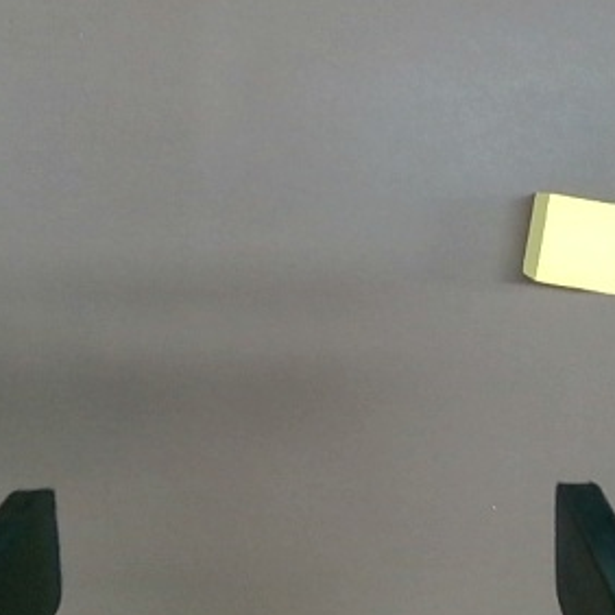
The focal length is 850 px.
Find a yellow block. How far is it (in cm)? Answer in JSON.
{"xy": [579, 238], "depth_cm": 58.3}
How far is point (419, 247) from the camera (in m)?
0.647
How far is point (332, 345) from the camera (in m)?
0.651
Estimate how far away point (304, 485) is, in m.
0.654
